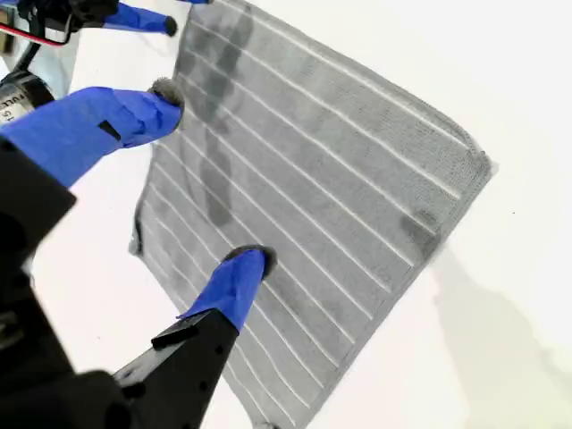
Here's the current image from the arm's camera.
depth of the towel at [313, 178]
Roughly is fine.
30 cm

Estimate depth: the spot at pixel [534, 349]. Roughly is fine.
21 cm

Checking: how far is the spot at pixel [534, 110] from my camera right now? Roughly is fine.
20 cm

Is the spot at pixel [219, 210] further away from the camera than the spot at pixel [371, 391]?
yes

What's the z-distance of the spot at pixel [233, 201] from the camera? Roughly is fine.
37 cm

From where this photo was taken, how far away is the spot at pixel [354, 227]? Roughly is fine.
28 cm

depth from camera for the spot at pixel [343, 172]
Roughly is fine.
28 cm

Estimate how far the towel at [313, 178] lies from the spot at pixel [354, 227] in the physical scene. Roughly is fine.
5 cm

